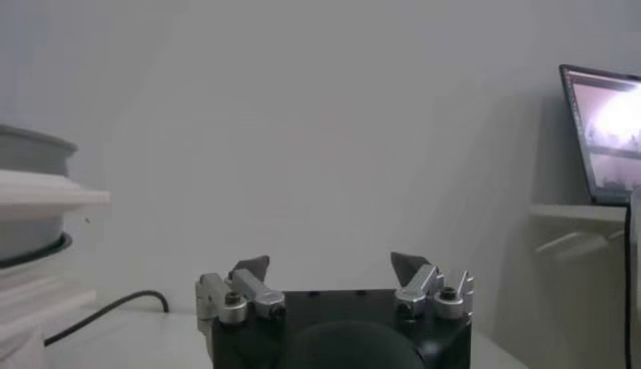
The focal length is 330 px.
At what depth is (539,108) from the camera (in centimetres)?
63.9

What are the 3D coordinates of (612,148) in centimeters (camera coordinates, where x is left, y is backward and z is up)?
(-49.9, -56.2, 7.2)

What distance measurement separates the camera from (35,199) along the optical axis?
0.501ft

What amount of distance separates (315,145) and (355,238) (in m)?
0.171

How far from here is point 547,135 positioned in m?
0.641

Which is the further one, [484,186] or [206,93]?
[484,186]

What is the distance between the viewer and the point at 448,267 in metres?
0.595

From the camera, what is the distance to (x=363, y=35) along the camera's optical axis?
0.581 metres

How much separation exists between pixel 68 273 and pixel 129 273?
0.290ft

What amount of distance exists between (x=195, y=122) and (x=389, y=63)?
350 mm

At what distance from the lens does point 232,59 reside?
1.791ft

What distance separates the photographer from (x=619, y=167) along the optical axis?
55.0cm

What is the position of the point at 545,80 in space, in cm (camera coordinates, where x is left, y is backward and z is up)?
(-43.6, -64.1, 21.5)

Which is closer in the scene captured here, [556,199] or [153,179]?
[153,179]

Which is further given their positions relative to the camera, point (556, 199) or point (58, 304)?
point (556, 199)

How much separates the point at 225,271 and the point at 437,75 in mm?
506

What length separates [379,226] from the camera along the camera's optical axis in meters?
0.576
